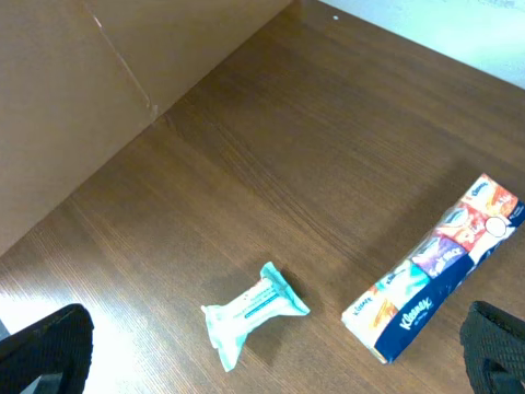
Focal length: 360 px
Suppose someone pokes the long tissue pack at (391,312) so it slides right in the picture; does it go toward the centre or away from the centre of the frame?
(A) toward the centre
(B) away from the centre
(B)
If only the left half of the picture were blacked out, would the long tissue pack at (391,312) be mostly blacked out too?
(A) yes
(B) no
(B)
